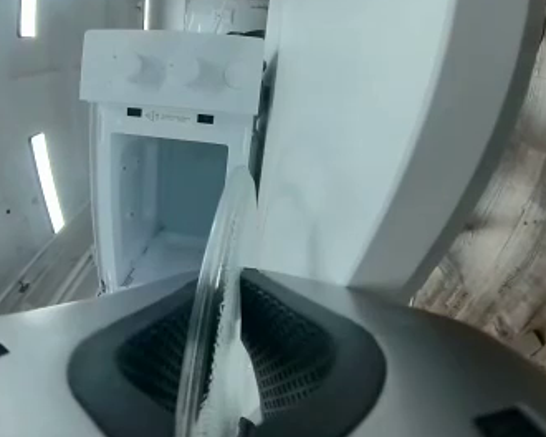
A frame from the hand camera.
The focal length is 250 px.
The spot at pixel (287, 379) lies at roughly 0.094 m from the camera.
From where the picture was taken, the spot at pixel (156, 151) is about 0.515 m away.
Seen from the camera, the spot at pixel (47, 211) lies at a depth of 2.220 m.
